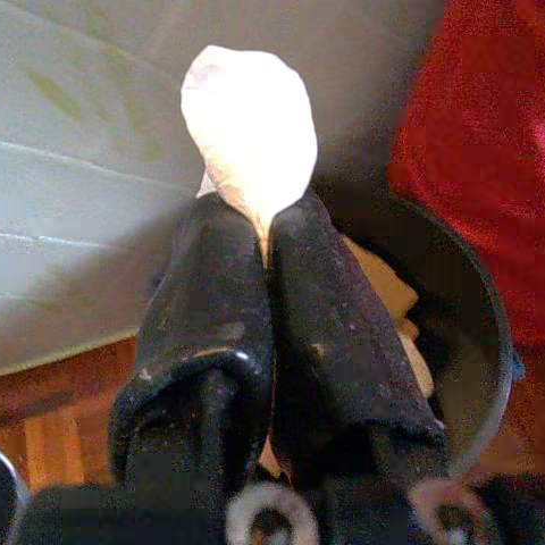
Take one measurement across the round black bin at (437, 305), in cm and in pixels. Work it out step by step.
Actual size ≈ 21.5 cm
Opposite edges: (383, 190), (496, 430)
Size in pixels = sqrt((496 - 383)^2 + (430 - 190)^2) = 265 px
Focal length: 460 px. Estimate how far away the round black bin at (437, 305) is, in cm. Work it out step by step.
Depth = focal length * actual size / size in pixels = 460 * 21.5 / 265 = 37.3 cm
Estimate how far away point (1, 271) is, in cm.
45.5
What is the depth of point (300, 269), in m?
0.064
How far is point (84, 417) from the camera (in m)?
0.647
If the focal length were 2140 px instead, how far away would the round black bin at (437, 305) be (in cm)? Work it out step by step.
Depth = focal length * actual size / size in pixels = 2140 * 21.5 / 265 = 173.6 cm
